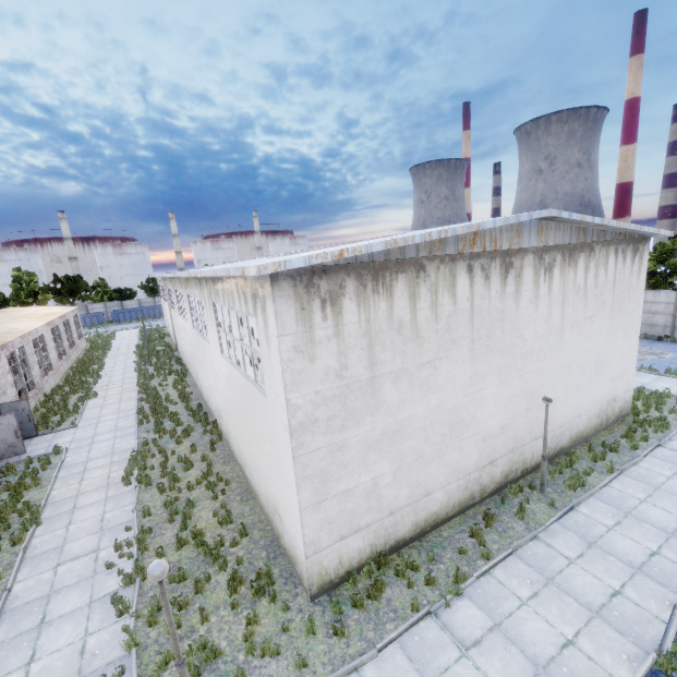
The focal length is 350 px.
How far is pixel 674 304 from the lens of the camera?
2663cm

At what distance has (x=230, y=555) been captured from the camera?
10.1 meters

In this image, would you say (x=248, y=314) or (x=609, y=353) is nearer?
(x=248, y=314)

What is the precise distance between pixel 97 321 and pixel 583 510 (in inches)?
2891

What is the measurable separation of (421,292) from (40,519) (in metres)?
15.2

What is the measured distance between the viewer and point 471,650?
281 inches

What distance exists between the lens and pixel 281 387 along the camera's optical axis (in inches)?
291

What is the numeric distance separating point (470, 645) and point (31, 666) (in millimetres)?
9530

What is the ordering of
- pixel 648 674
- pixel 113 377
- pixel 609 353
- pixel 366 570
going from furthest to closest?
pixel 113 377, pixel 609 353, pixel 366 570, pixel 648 674

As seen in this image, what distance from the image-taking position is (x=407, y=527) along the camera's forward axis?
979cm

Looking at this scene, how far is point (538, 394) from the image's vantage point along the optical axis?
39.4 ft

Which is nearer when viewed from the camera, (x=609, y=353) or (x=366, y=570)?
(x=366, y=570)

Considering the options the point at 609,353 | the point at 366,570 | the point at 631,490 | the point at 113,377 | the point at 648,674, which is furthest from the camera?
the point at 113,377

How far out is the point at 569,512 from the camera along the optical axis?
1059 centimetres

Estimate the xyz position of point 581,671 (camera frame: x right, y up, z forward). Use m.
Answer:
(4.71, -6.43, 6.66)

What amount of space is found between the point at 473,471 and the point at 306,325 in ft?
24.7

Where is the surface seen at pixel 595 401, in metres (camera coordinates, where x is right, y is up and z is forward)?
(10.56, -2.59, 14.20)

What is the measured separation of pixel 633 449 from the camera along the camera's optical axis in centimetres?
1335

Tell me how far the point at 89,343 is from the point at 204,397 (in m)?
33.7

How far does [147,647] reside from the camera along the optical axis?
25.7 ft

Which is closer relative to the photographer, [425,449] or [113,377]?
[425,449]

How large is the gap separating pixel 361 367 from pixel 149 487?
36.1 ft

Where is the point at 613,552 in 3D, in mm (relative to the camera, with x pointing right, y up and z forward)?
(7284, -5660, 9137)
